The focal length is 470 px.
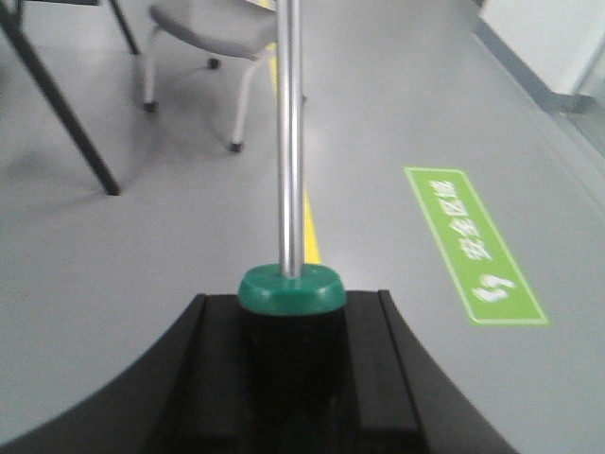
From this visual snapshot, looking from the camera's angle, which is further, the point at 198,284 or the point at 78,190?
the point at 78,190

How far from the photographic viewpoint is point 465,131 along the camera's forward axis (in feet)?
7.332

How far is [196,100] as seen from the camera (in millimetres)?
2032

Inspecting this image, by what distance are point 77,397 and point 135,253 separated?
44.7 cm

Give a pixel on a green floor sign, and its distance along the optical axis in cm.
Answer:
[473,246], 168.1 cm

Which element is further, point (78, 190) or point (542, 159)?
point (542, 159)

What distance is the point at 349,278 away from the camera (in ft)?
4.837

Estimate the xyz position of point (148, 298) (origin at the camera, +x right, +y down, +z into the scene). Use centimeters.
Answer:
(-40.1, 26.2, 131.2)

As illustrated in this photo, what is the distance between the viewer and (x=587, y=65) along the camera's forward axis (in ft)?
7.521

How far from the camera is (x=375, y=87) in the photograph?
2392 millimetres

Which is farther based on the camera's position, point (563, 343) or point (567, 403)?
point (563, 343)

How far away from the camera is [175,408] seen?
7.4 cm

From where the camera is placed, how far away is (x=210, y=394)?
8.0cm

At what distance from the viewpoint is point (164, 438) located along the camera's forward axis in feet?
0.223

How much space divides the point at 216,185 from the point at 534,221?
123.5cm

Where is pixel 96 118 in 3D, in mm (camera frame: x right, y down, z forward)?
(-763, -337, 1838)

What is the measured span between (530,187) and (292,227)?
216.1 cm

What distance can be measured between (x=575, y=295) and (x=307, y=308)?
1.799 metres
